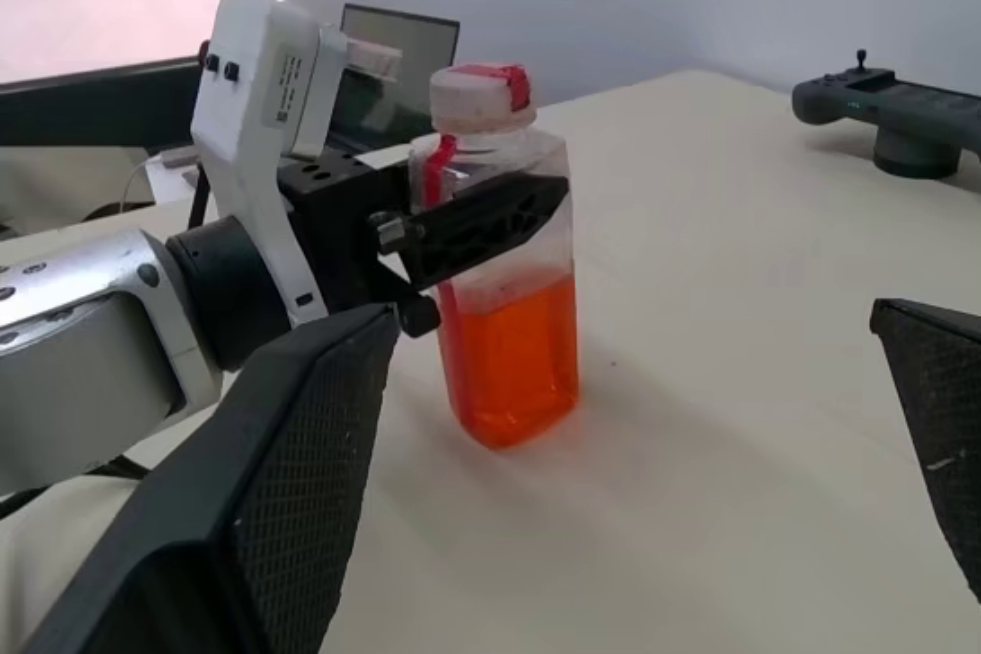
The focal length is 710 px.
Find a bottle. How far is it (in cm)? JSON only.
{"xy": [509, 347], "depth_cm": 30.1}
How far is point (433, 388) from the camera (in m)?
0.352
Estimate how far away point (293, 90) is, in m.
0.210
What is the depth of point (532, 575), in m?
0.254
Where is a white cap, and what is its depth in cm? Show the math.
Location: (477, 97)
Opposite edges: (429, 101), (530, 96)
Size in the image = √((530 - 429)² + (101 - 96)²) = 101 px
True size ≈ 3.9 cm
Depth = focal length × true size / size in the image = 710 × 3.9 / 101 = 27.4 cm
